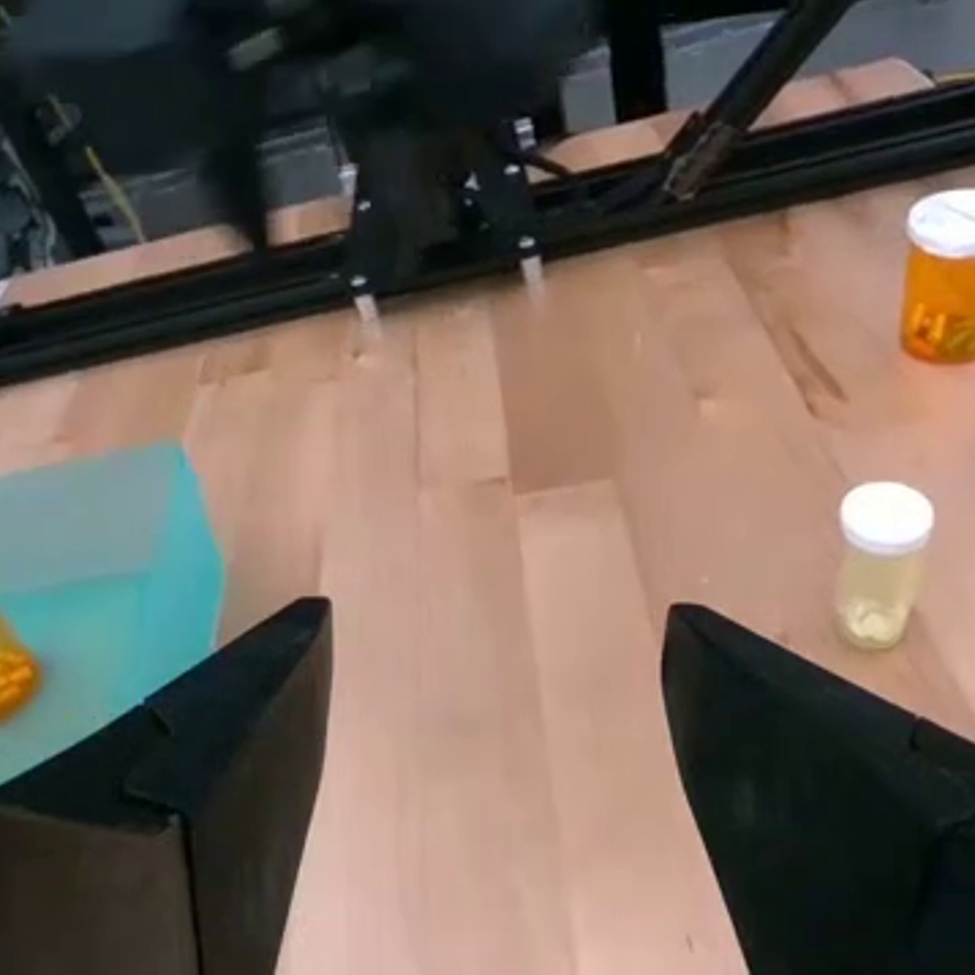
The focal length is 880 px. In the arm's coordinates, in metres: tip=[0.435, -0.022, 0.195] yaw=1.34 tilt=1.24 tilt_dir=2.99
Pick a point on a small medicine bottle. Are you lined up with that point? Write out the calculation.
Small medicine bottle: pixel (889, 513)
Going straight down, the gripper lands: below the image
Error right in the image ≈ 0.113 m
Error up in the image ≈ 0.141 m
Image right, in the arm's axes = (cos(yaw), sin(yaw)) = (cos(1.34), sin(1.34)) = (0.229, 0.973)
Image up, in the arm's axes = (-sin(yaw), cos(yaw)) = (-0.973, 0.229)
Move = error right × image right + error up × image up = 0.113 × (0.229, 0.973) + 0.141 × (-0.973, 0.229) = (-0.111, 0.142) m
Goal = tip + move = (0.435, -0.022) + (-0.111, 0.142) = (0.324, 0.120) m
Distance to move = √((-0.111)² + 0.142²) = 0.180 m
Lined up (within 0.02 m)? 0.180 ≥ 0.02, so no
